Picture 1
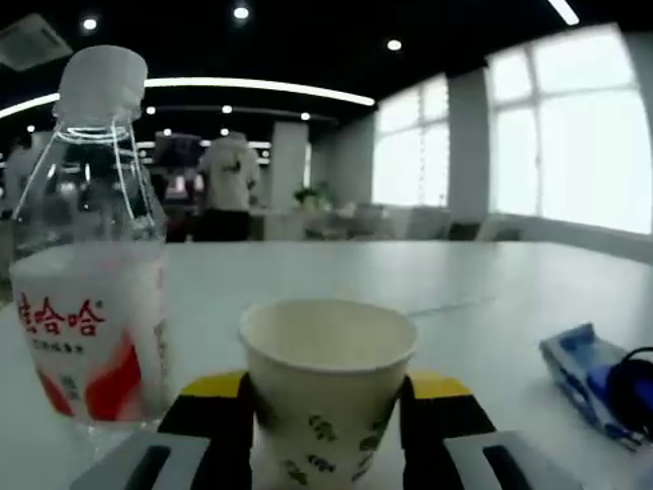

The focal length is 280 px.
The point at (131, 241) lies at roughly 0.07 metres from the camera.
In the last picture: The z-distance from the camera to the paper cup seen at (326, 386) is 0.08 metres.
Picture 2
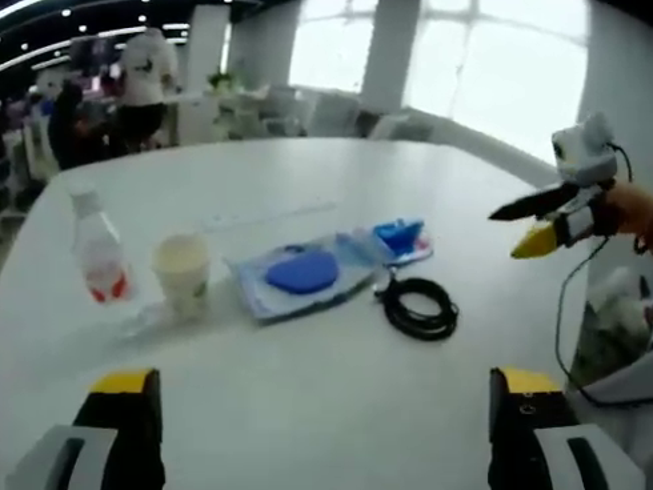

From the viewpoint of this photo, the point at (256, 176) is 0.71 metres away.
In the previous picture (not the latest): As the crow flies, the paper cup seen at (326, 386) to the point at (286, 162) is 5.73 metres.
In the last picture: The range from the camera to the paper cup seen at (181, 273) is 0.25 metres.
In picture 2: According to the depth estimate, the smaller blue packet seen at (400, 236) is 0.49 metres from the camera.
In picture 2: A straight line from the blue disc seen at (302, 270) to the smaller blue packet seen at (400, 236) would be 0.19 metres long.
